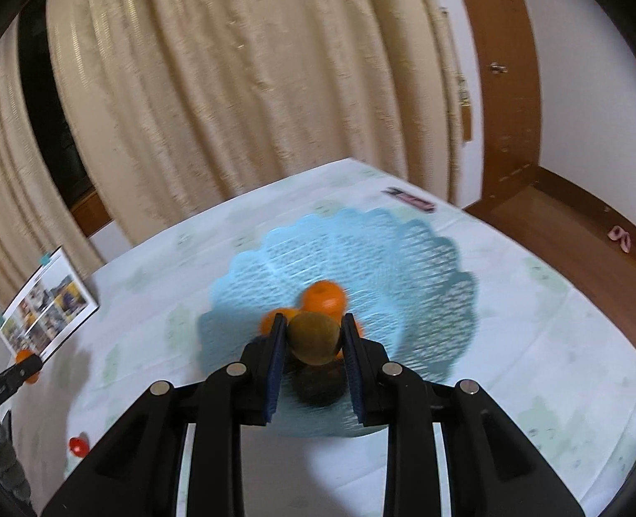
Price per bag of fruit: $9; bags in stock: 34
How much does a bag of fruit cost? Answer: $9
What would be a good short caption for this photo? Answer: Gripper holding a fruit over a blue basket
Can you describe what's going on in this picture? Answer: A black gripper is holding a round brownish fruit above a light blue openwork basket that has orange fruit and a dark round item in it. The basket sits on a table with a pale patterned cover, and a tablet-like screen stands off to the left. Behind the table are beige curtains, a brown door and a wooden floor.
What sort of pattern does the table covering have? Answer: Faint green leaf-like shapes on white
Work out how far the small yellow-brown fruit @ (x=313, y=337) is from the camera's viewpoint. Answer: Roughly 11.0 cm from the viewpoint.
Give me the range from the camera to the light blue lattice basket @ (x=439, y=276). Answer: It's 19.3 cm away.
